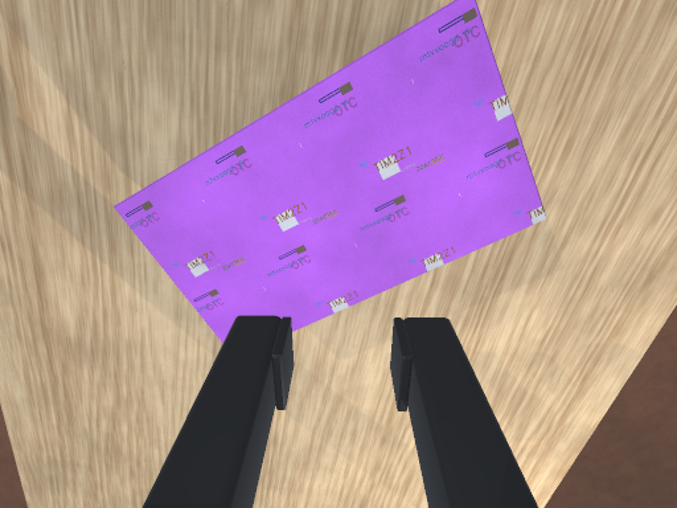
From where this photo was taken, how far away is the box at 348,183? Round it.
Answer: 0.18 m
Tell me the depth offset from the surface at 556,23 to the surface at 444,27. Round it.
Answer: -0.08 m
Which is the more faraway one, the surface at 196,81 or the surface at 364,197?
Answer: the surface at 196,81
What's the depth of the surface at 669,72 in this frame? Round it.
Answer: 0.24 m
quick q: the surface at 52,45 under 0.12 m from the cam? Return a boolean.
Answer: false
